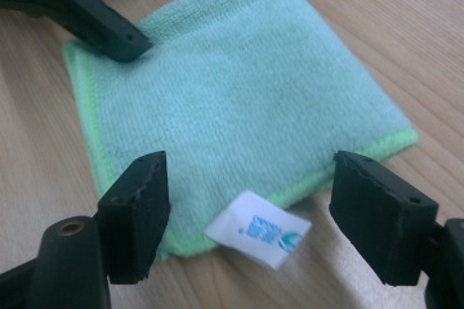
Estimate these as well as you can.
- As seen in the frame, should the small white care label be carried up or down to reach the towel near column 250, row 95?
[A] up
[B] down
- [A]
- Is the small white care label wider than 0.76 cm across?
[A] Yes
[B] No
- [A]
